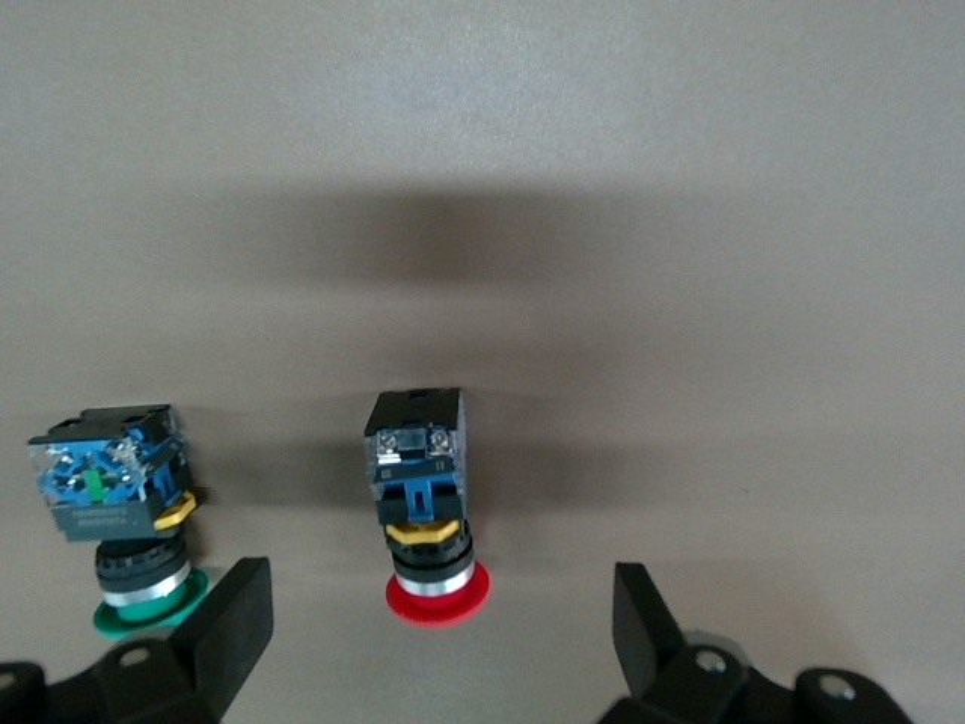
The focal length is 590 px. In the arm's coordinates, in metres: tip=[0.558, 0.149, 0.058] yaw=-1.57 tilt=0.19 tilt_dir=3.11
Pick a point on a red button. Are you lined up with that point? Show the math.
Red button: pixel (425, 515)
Spot straight below the gripper: (452, 518)
Error right in the image ≈ -0.008 m
Error up in the image ≈ 0.003 m
Image right, in the arm's axes = (cos(yaw), sin(yaw)) = (cos(-1.57), sin(-1.57)) = (0.001, -1.000)
Image up, in the arm's axes = (-sin(yaw), cos(yaw)) = (1.000, 0.001)
Move = error right × image right + error up × image up = -0.008 × (0.001, -1.000) + 0.003 × (1.000, 0.001) = (0.003, 0.008) m
Goal = tip + move = (0.558, 0.149) + (0.003, 0.008) = (0.561, 0.157) m
Length of the move = √(0.003² + 0.008²) = 0.009 m
Lined up (within 0.02 m)? 0.009 < 0.02, so yes
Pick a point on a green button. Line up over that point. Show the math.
Green button: pixel (119, 521)
Spot straight below the gripper: (452, 518)
Error right in the image ≈ -0.113 m
Error up in the image ≈ -0.003 m
Image right, in the arm's axes = (cos(yaw), sin(yaw)) = (cos(-1.57), sin(-1.57)) = (0.001, -1.000)
Image up, in the arm's axes = (-sin(yaw), cos(yaw)) = (1.000, 0.001)
Move = error right × image right + error up × image up = -0.113 × (0.001, -1.000) + (-0.003) × (1.000, 0.001) = (-0.003, 0.113) m
Goal = tip + move = (0.558, 0.149) + (-0.003, 0.113) = (0.555, 0.262) m
Length of the move = √((-0.003)² + 0.113²) = 0.113 m
Lined up before moving (within 0.02 m)? 0.113 ≥ 0.02, so no
